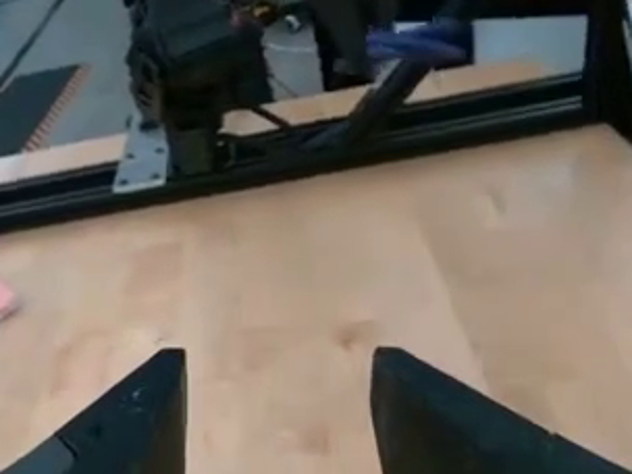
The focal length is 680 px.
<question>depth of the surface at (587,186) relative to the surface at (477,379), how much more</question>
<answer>about 153 millimeters</answer>
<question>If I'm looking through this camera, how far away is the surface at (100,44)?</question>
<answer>about 3893 millimeters</answer>
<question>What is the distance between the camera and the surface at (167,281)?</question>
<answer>about 523 millimeters</answer>
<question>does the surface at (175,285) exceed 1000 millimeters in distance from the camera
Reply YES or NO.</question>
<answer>NO</answer>
